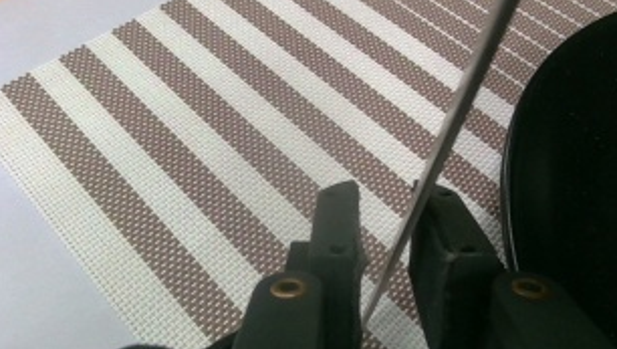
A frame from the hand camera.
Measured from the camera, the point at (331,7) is 0.195 m away.
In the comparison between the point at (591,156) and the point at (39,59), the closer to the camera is the point at (591,156).
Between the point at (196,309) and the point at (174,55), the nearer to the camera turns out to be the point at (196,309).
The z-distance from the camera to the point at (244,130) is 0.161 m.
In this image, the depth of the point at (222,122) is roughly 0.163 m.
